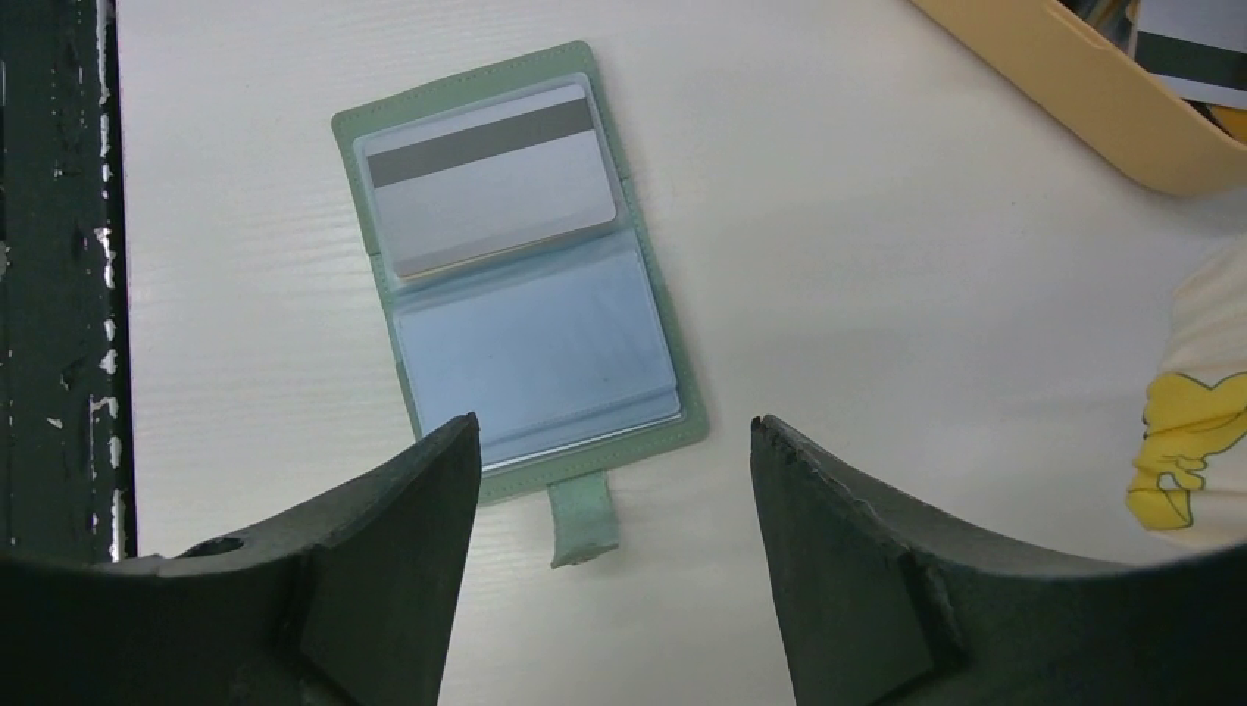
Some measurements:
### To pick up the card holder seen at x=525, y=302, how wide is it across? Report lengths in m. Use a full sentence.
The span of the card holder seen at x=525, y=302 from edge to edge is 0.102 m.

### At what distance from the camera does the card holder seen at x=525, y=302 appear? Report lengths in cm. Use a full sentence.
The depth of the card holder seen at x=525, y=302 is 23.3 cm.

